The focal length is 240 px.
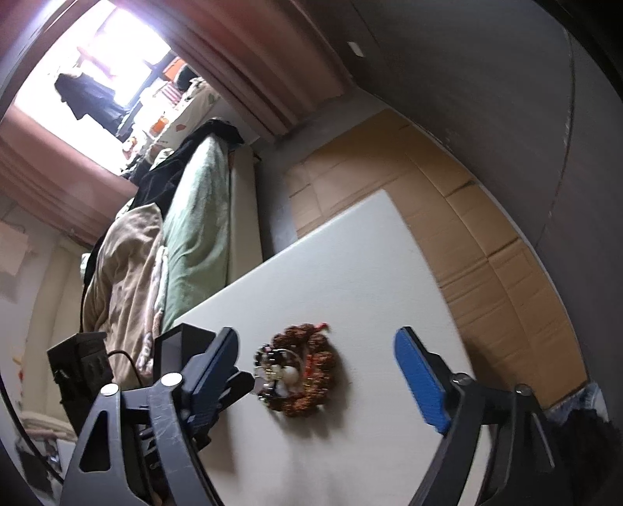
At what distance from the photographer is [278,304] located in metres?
0.28

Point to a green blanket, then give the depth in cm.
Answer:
(195,241), 61.0 cm

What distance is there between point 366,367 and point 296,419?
93 mm

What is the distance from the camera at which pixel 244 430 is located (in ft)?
0.76

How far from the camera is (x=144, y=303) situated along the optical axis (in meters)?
0.48

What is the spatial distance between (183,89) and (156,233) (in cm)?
136.7

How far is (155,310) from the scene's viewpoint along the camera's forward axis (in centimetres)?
46.3

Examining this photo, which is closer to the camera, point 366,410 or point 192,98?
point 366,410

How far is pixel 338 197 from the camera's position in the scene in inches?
37.20

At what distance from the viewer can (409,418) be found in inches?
5.97

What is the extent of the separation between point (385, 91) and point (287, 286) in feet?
3.72

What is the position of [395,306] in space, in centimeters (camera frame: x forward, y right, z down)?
(19.8, 7.0, 3.4)

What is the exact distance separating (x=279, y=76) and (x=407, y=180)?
100.0 cm

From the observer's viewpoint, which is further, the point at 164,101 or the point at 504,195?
the point at 164,101

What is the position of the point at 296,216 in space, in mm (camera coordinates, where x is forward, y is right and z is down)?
(1040, -77, -224)

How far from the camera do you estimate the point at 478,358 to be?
1.513 ft

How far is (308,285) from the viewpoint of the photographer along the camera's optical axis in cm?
26.4

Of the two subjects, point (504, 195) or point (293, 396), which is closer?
point (293, 396)
